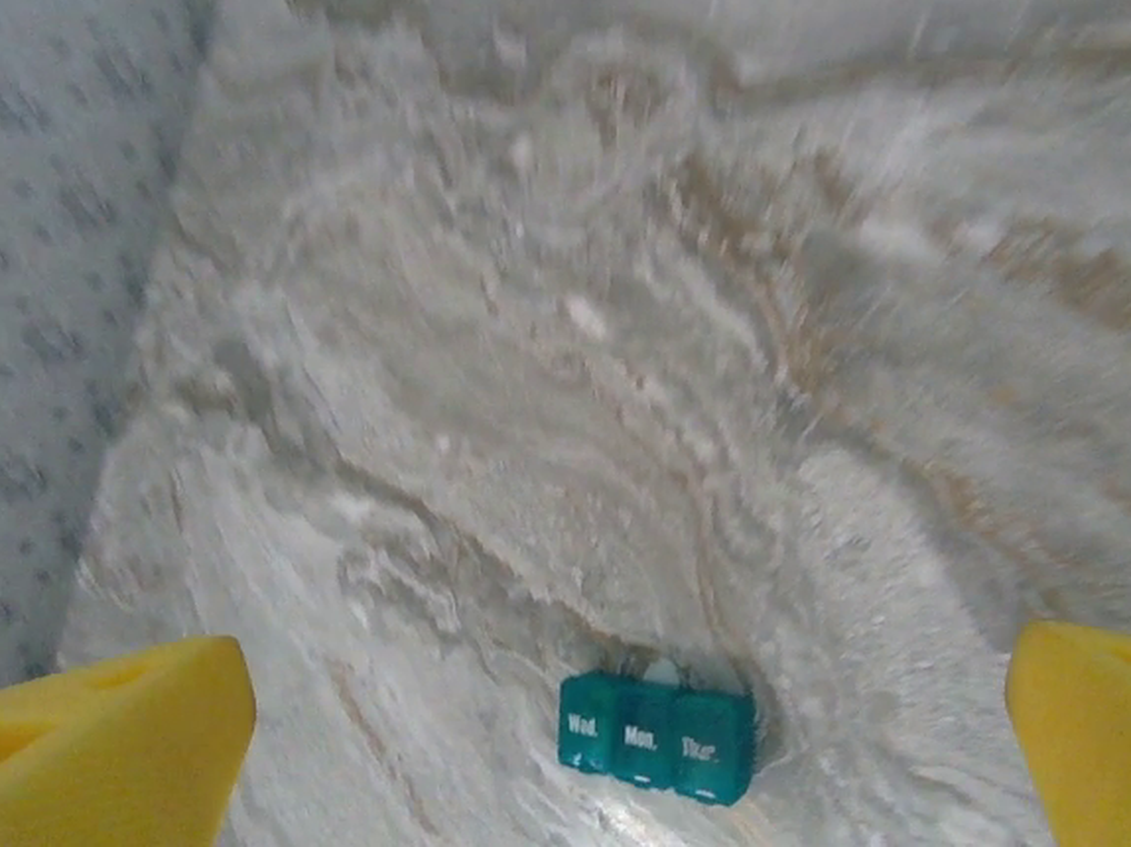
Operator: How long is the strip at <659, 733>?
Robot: Roughly 0.088 meters.
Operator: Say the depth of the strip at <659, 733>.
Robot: It's 0.320 meters away.
